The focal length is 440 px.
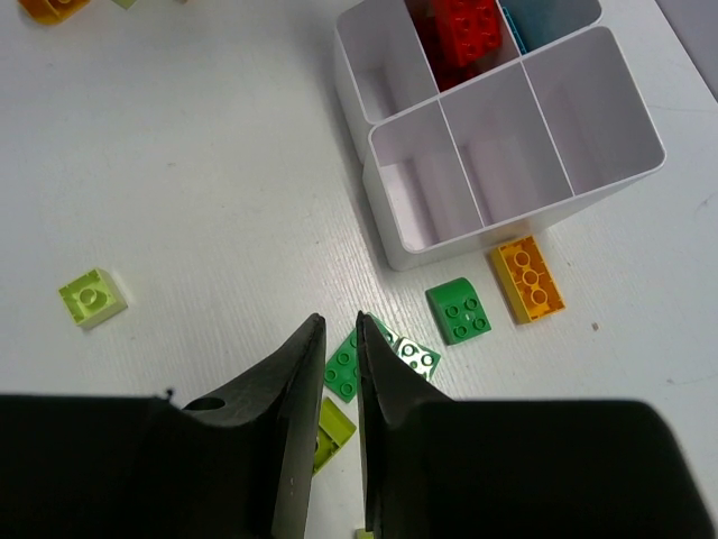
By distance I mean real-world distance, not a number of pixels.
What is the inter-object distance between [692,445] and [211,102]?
0.488 meters

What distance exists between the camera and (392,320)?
1.150 feet

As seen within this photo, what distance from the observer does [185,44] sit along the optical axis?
1.282 feet

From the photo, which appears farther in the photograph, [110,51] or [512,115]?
[110,51]

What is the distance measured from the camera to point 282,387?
8.5cm

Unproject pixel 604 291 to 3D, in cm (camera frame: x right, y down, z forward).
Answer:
(20.7, 1.3, 36.8)

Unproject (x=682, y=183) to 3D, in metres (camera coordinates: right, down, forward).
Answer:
(0.294, -0.084, 0.395)

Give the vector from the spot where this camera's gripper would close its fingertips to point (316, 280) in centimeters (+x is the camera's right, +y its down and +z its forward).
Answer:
(-2.8, -1.3, 20.4)

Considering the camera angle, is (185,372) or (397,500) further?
(185,372)

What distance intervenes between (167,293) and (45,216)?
0.392 ft

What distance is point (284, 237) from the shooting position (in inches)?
14.13

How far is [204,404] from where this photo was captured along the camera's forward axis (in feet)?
0.246

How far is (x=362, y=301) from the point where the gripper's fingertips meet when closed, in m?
0.203

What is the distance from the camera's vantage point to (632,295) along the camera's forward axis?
0.369m

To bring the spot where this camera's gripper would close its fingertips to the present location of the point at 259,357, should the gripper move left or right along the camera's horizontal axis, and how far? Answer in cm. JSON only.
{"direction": "left", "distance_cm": 7.0}

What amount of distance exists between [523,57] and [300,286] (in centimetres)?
22.3

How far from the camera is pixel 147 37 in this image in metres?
0.389

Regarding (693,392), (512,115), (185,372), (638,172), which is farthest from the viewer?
(693,392)

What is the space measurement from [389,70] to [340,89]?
48mm

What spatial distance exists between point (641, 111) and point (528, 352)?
0.188 metres

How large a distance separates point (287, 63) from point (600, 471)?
1.394 ft

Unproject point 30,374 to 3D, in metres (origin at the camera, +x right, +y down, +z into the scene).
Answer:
(-0.244, 0.073, 0.323)

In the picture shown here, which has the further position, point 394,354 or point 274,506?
point 394,354

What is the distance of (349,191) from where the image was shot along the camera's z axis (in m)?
0.371

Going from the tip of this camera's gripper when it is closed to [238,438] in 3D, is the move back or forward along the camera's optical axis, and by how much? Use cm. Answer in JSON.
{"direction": "back", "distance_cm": 10.2}

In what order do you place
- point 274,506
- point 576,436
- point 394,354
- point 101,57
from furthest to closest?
point 101,57 > point 394,354 > point 274,506 > point 576,436

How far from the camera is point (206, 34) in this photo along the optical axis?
395mm
